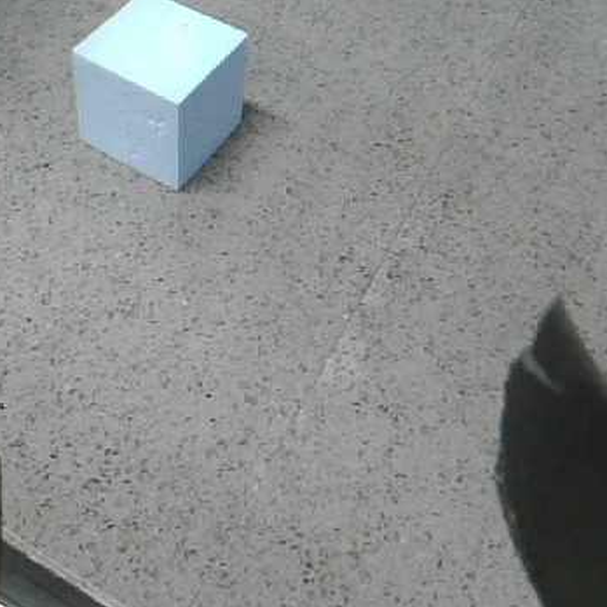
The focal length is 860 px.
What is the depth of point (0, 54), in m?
0.472
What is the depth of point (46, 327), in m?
0.363
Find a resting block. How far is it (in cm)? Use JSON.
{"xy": [163, 68], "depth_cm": 38.4}
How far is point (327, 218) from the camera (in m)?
0.410
